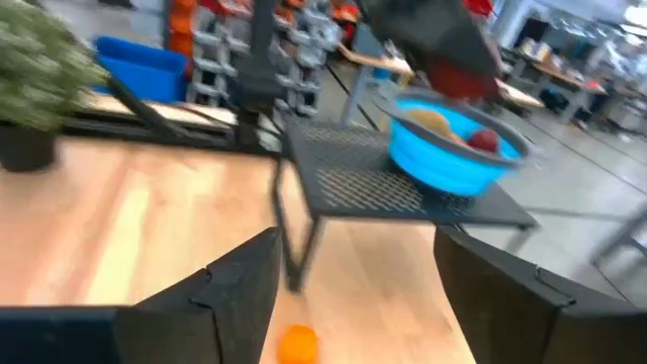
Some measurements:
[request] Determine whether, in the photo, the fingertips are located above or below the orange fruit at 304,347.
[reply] above
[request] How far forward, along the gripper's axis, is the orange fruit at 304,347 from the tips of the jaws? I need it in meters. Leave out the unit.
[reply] 0.15
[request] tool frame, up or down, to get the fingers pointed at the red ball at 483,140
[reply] down
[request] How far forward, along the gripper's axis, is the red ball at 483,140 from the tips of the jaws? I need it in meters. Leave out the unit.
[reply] 0.33
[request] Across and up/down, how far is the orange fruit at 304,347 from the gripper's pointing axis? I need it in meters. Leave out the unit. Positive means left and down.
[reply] 0.03, 0.21
